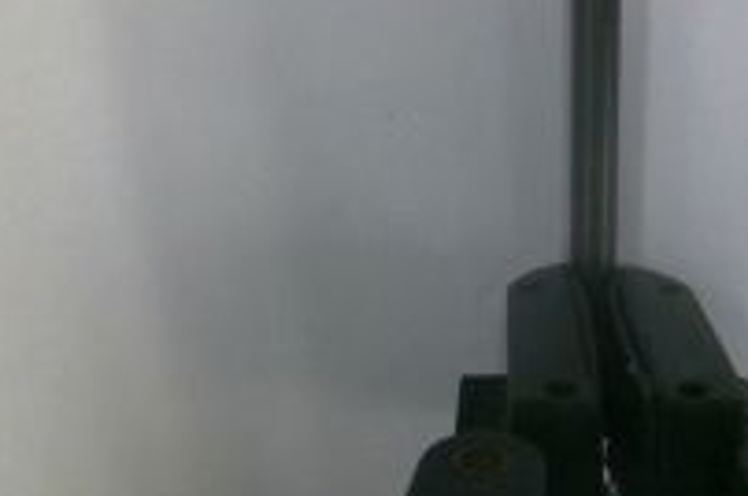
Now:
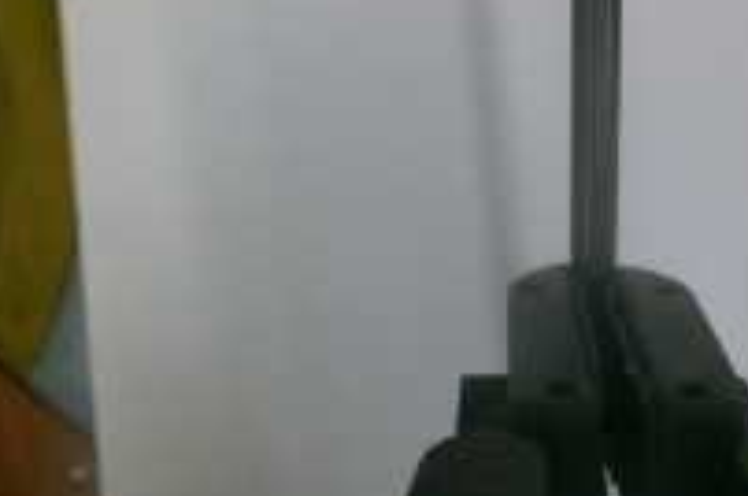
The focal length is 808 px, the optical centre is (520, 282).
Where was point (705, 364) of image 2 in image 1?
on the gripper
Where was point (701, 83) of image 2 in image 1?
[140, 23]
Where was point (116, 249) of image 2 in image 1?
out of view
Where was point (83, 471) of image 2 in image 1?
out of view
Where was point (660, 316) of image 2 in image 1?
on the gripper
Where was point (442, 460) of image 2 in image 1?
on the gripper
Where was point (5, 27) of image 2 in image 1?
out of view
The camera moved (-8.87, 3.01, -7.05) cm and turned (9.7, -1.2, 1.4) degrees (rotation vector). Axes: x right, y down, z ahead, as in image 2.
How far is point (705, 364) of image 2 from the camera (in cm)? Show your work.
Same point in image 1: it moves with the camera, so can't triangulate
Estimated depth ≈ 8.3 cm
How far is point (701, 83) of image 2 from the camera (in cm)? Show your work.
Same point in image 1: (140, 23)
Lens distortion: small
Without the rotation = (140, 23) rotated by (-9.7, 1.2, -1.4) degrees = (170, 178)
Shift in x = 170 − 701 = -531 px
Pixels from centre = 170 − 520 = -350 px
Depth = (focal length × move right − pixels from centre × move ahead) ÷ shift = (808 × (-8.87) − (-350) × (-7.05)) ÷ (-531) = (-7166.96 − 2467.5) ÷ (-531) = -9634.46 ÷ (-531) = 18.1 cm
